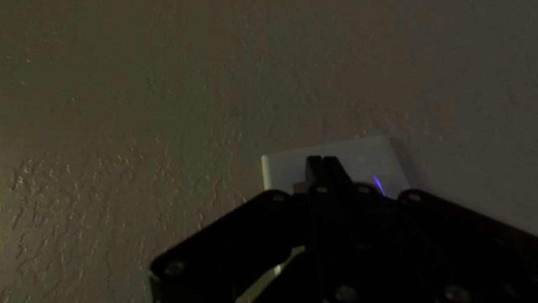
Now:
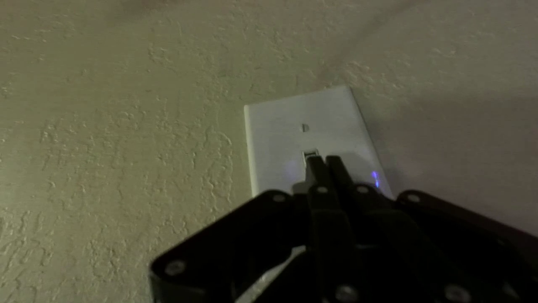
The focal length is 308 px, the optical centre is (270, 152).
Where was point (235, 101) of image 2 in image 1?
[251, 149]
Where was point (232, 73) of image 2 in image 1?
[246, 112]
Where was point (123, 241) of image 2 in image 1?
out of view
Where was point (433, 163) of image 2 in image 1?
hidden
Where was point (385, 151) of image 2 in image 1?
hidden
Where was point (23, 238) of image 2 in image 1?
out of view
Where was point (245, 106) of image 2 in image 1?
[263, 156]
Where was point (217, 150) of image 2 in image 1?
hidden
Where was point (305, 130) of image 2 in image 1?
hidden
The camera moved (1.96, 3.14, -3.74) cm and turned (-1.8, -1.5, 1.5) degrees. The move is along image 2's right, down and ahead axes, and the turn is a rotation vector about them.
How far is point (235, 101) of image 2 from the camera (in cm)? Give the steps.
Same point in image 1: (251, 149)
Lens distortion: small
With the camera's turn undone = (251, 149) rotated by (1.8, 1.5, -1.5) degrees = (259, 140)
Disparity in y = 140 - 101 = 39 px
Pixels from centre = 140 - 152 = -12 px
Depth = (focal length × move down - pixels from centre × move ahead) / disparity = (308 × 3.14 - (-12) × (-3.74)) / 39 = (967.12 - 44.88) / 39 = 922.24 / 39 = 23.6 cm
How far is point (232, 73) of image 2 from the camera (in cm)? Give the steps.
Same point in image 1: (246, 112)
Lens distortion: small
With the camera's turn undone = (246, 112) rotated by (1.8, 1.5, -1.5) degrees = (253, 103)
Disparity in y = 103 - 73 = 30 px
Pixels from centre = 103 - 152 = -49 px
Depth = (focal length × move down - pixels from centre × move ahead) / disparity = (308 × 3.14 - (-49) × (-3.74)) / 30 = (967.12 - 183.26) / 30 = 783.86 / 30 = 26.1 cm
